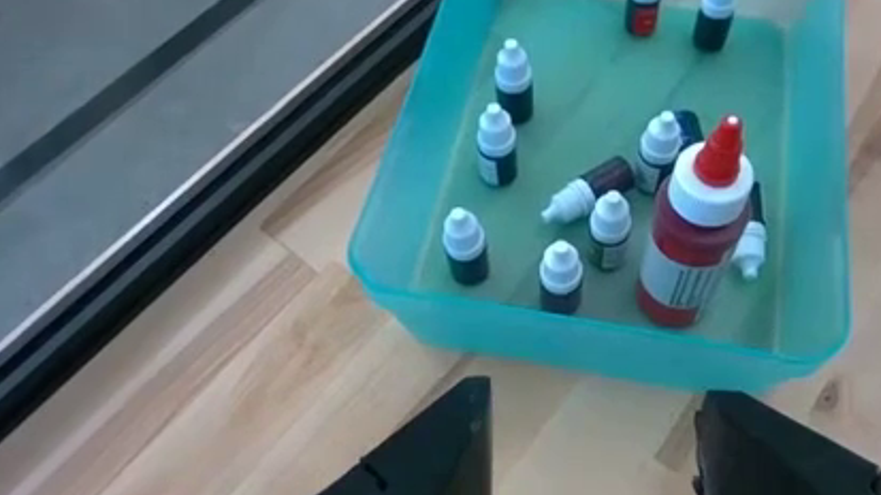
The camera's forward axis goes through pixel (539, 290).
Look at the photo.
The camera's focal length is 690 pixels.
Assuming camera axes x right, y forward, z up, what's the position vector of the larger red bottle with respect to the gripper fingertips, in inches? (1.8, 5.2, 1.8)
